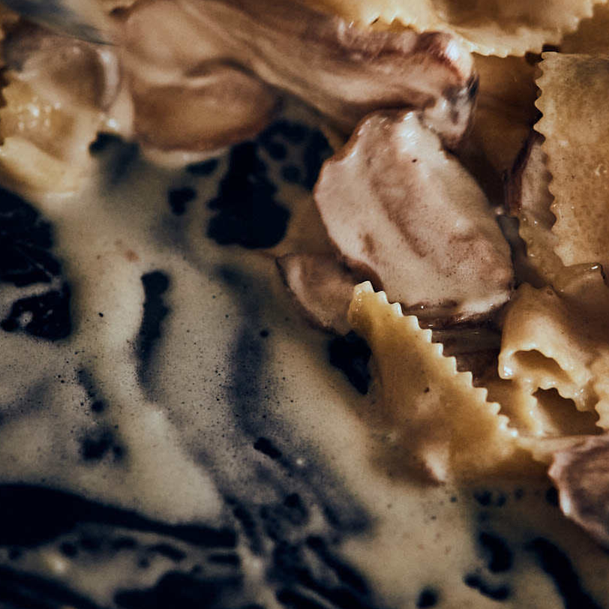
What is the longest dimension of the porcini mushroom slice @ (299, 49)? Measure in cm. Answer: ~7.0 cm.
